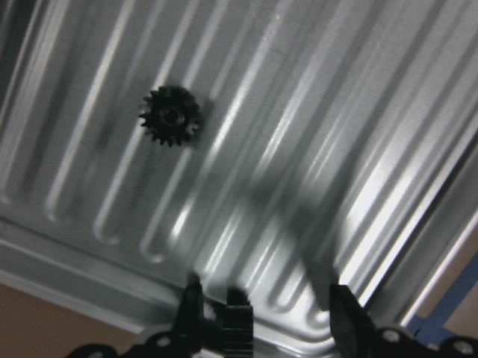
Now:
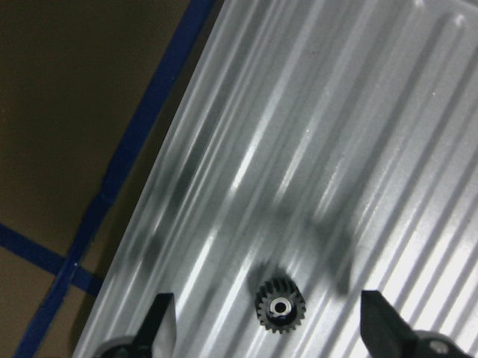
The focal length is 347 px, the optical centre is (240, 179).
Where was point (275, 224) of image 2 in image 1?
[167, 21]
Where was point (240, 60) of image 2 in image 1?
out of view
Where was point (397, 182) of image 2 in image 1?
out of view
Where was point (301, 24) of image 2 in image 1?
out of view
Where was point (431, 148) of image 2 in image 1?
out of view
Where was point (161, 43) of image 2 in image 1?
out of view
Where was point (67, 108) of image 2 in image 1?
out of view
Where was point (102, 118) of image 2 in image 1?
out of view
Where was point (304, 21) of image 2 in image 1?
out of view
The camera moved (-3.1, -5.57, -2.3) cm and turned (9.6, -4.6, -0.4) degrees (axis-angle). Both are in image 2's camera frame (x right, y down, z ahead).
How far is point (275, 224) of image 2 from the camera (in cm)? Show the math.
Same point in image 1: (167, 21)
Lens distortion: small
Without the rotation = (167, 21) rotated by (-9.6, 4.6, 0.4) degrees = (200, 88)
Parallax in y = 88 − 224 = -136 px
Pixels from centre = 88 − 179 = -91 px
Depth = (focal length × move down − pixels from centre × move ahead) / parallax = (347 × (-5.57) − (-91) × (-2.3)) / (-136) = (-1932.79 − 209.3) / (-136) = -2142.09 / (-136) = 15.8 cm
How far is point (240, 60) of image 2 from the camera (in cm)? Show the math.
Same point in image 1: out of view, so can't triangulate
Depth by eye ≈ 15.1 cm
